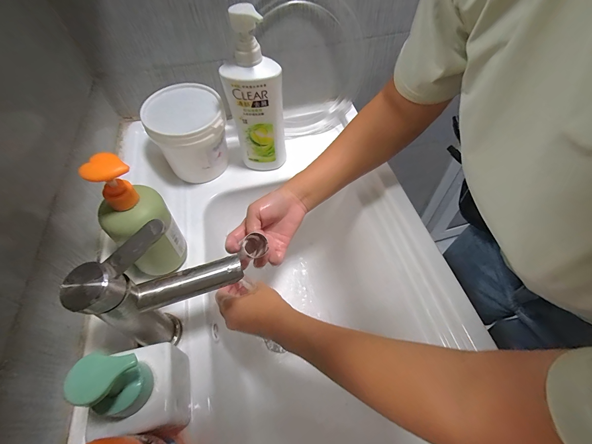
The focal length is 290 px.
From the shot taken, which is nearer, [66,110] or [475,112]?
[475,112]

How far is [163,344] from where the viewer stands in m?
0.299

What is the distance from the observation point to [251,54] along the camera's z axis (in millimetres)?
391

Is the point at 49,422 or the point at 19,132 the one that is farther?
the point at 19,132

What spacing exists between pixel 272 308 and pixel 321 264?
0.233 m

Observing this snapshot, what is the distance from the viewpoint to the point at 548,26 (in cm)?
16.8

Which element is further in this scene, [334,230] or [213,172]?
[334,230]

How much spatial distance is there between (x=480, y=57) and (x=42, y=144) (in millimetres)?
604

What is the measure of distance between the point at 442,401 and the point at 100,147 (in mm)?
638

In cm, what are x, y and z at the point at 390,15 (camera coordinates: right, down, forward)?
(16.8, -36.7, 51.4)

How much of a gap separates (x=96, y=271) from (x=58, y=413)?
5.96 inches

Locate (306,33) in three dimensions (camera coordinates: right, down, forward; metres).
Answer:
(0.018, -0.326, 0.501)

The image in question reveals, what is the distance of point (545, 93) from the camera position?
0.178 meters

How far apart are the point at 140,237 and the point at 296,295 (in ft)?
1.134

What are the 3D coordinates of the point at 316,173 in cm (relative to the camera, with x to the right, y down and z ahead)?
(3.0, -7.1, 42.0)

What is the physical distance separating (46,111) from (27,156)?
0.085 metres

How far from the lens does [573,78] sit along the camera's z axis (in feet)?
0.521

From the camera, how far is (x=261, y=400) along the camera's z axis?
419mm

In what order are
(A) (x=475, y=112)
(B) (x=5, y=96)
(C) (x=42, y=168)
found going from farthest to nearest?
(C) (x=42, y=168) > (B) (x=5, y=96) > (A) (x=475, y=112)

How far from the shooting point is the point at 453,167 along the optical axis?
93.6 cm

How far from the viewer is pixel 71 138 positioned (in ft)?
1.629

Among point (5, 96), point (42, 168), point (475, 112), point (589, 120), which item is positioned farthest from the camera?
point (42, 168)

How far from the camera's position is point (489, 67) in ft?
0.728
